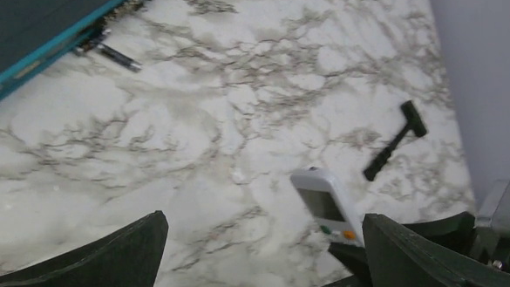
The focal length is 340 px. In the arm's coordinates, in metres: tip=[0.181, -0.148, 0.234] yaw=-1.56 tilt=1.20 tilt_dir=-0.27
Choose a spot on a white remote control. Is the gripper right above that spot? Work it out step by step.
White remote control: at (323, 193)
Where the gripper would land: (139, 244)
Gap right in the image: about 0.105 m
Gap up in the image: about 0.039 m
Image right, in the arm's axes = (cos(yaw), sin(yaw)) = (cos(-1.56), sin(-1.56)) = (0.011, -1.000)
Image up, in the arm's axes = (-sin(yaw), cos(yaw)) = (1.000, 0.011)
Move = gap right * image right + gap up * image up = 0.105 * (0.011, -1.000) + 0.039 * (1.000, 0.011) = (0.040, -0.105) m
Goal = tip + move = (0.181, -0.148) + (0.040, -0.105) = (0.221, -0.253) m
Length of the move = sqrt(0.040^2 + (-0.105)^2) = 0.112 m
Lined up (within 0.02 m)? 0.112 >= 0.02, so no
